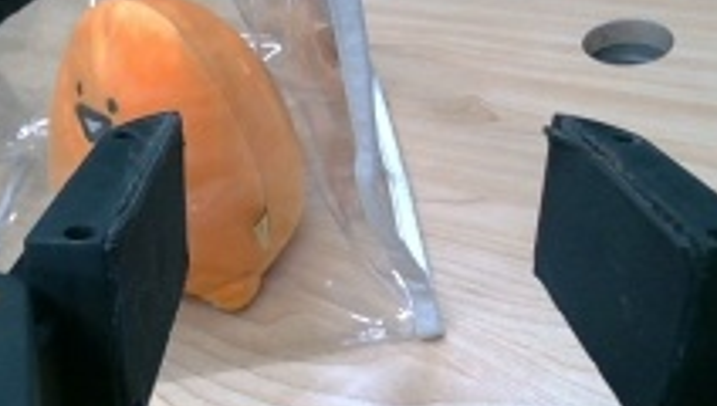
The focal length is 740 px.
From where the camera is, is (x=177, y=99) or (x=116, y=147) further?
(x=177, y=99)

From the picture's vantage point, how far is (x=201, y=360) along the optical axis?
13.17 inches

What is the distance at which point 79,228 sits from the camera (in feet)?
0.24

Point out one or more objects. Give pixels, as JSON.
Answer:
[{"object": "bag", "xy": [11, 59]}]

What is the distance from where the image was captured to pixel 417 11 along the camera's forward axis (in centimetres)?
51.7

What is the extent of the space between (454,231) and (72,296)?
0.979 ft

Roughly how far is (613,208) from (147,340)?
0.06m

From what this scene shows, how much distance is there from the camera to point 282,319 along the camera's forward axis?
1.123ft

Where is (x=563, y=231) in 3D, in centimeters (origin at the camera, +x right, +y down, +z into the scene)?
(2.7, 0.4, 10.1)

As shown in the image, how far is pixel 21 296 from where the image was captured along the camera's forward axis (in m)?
0.07

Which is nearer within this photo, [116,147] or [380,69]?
[116,147]

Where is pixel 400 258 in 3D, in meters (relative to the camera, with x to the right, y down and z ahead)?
(0.016, 0.021, 0.294)

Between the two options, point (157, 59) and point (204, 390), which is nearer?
point (157, 59)

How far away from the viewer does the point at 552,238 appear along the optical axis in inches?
4.16

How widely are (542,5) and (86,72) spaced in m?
0.32

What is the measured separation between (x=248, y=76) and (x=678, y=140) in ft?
0.71

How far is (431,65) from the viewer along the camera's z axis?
46.6 centimetres

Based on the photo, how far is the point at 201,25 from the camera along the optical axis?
304 mm
